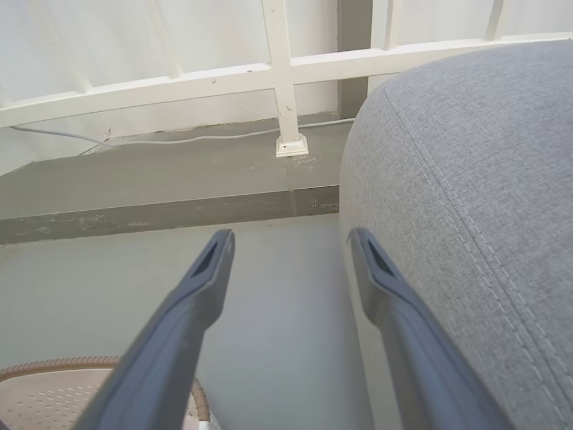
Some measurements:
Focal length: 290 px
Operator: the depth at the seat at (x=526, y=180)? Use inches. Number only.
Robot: 5.6
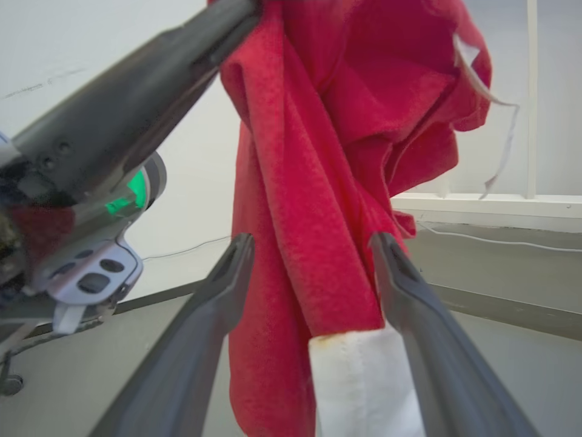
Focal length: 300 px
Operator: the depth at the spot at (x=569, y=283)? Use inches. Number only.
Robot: 24.5
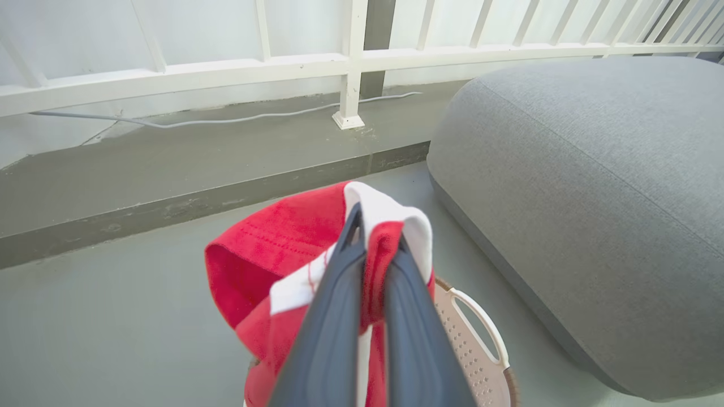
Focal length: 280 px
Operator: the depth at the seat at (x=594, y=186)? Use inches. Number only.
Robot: 13.3
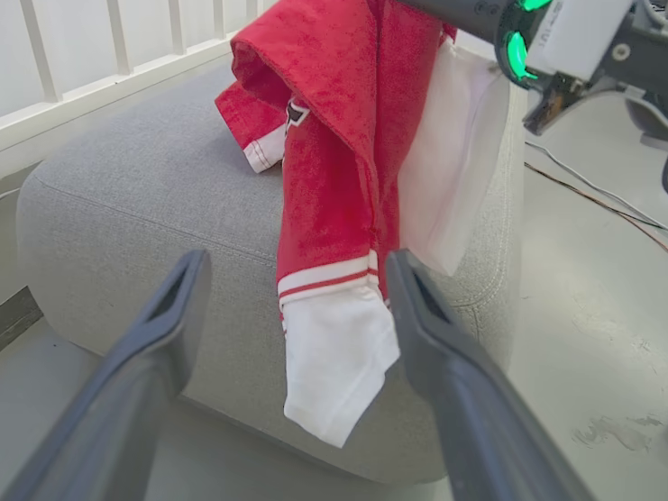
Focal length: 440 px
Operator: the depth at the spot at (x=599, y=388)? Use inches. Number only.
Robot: 29.0
